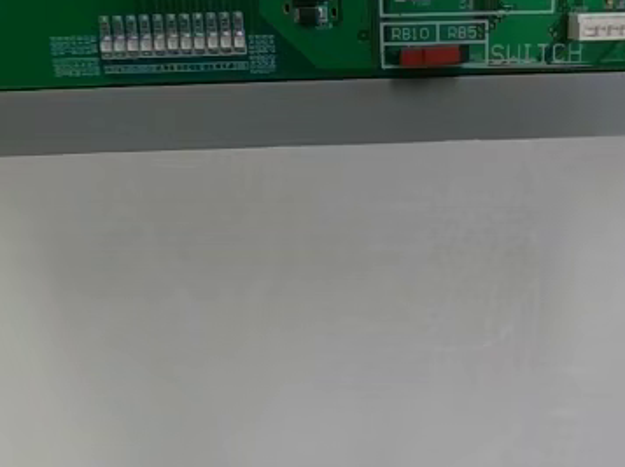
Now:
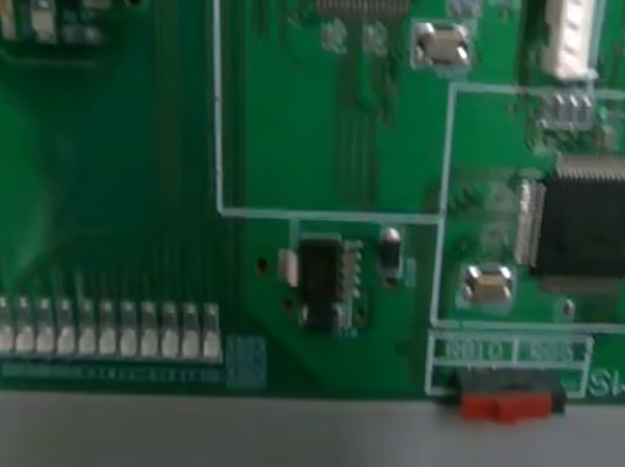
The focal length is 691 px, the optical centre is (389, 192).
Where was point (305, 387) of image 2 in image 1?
[302, 71]
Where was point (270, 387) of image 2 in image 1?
[278, 70]
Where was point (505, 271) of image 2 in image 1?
out of view
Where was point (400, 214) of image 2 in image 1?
out of view
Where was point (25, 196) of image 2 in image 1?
out of view
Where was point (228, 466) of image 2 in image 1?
[255, 137]
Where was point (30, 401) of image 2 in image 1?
[124, 94]
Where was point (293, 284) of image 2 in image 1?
out of view
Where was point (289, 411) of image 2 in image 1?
[293, 91]
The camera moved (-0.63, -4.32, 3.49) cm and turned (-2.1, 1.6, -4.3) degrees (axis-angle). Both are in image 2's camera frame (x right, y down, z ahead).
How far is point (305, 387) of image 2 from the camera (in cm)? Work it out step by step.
Match in image 1: (302, 71)
Lens distortion: small
With the camera's turn undone = (302, 71) rotated by (2.1, -1.6, 4.3) degrees = (292, 37)
Shift in y = 37 - 387 = -350 px
Pixels from centre = 37 - 192 = -155 px
Depth = (focal length · move down - pixels from centre · move ahead) / shift = (691 · (-4.32) - (-155) · 3.49) / (-350) = (-2985.12 - (-540.95)) / (-350) = -2444.17 / (-350) = 7.0 cm
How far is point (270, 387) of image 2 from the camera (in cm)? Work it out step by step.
Match in image 1: (278, 70)
Lens distortion: small
With the camera's turn undone = (278, 70) rotated by (2.1, -1.6, 4.3) degrees = (268, 34)
Shift in y = 34 - 387 = -353 px
Pixels from centre = 34 - 192 = -158 px
Depth = (focal length · move down - pixels from centre · move ahead) / shift = (691 · (-4.32) - (-158) · 3.49) / (-353) = (-2985.12 - (-551.42)) / (-353) = -2433.7 / (-353) = 6.9 cm
